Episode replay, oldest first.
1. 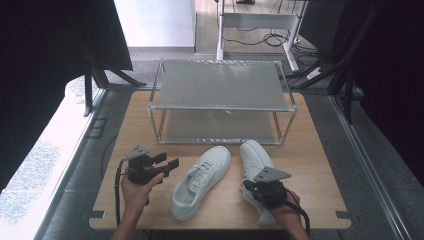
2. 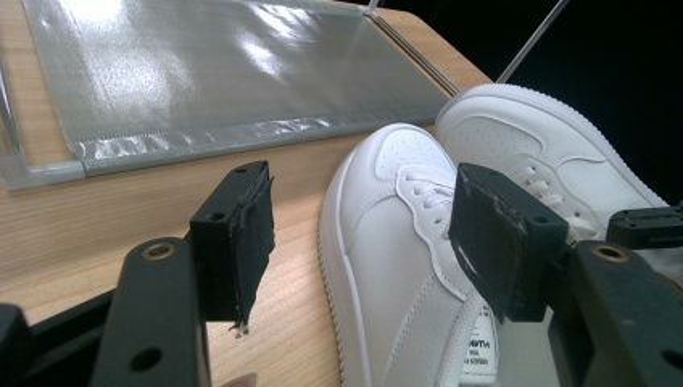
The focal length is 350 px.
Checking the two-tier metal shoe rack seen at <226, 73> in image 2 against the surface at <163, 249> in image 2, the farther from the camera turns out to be the two-tier metal shoe rack seen at <226, 73> in image 2.
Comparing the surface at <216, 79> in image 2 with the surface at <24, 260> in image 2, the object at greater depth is the surface at <216, 79> in image 2.
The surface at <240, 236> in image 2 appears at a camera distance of 80 mm.
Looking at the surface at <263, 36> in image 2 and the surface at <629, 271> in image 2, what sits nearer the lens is the surface at <629, 271> in image 2.
